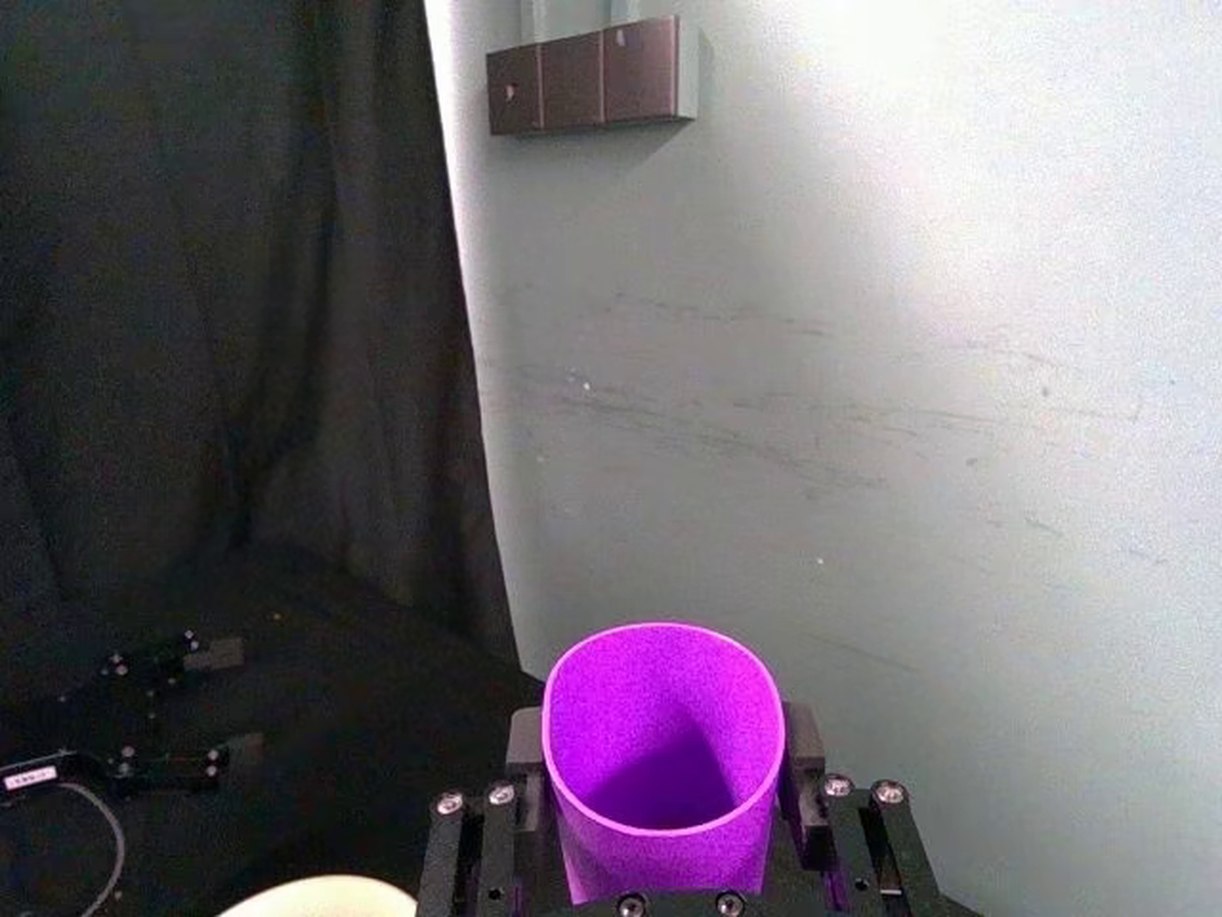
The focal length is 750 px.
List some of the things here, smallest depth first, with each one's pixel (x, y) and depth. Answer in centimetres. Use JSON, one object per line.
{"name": "brown wall switch", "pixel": [652, 65], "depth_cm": 72.4}
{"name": "brown wall switch", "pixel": [571, 69], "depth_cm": 78.4}
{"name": "brown wall switch", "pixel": [514, 73], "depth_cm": 83.6}
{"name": "black curtain", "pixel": [233, 318], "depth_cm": 84.8}

